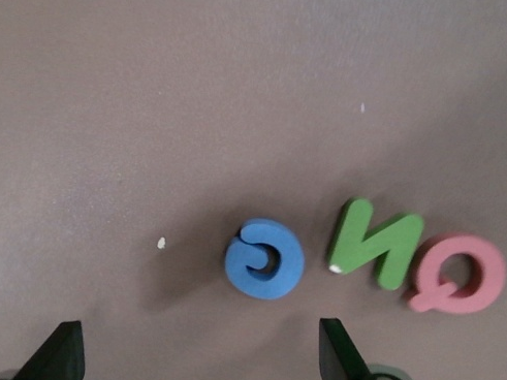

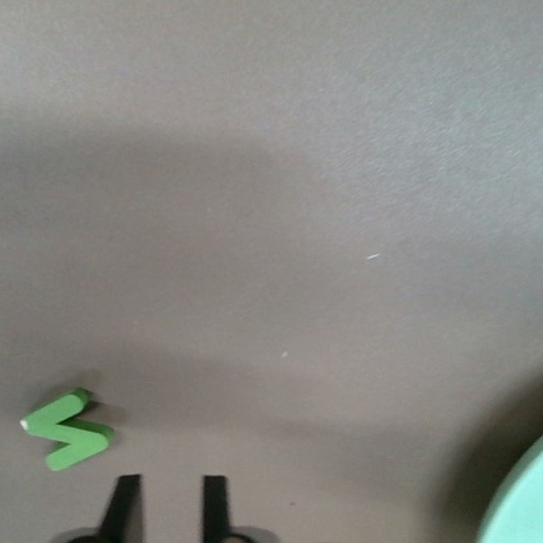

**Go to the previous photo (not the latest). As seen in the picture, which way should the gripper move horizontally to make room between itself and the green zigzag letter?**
left

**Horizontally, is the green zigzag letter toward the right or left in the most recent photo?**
left

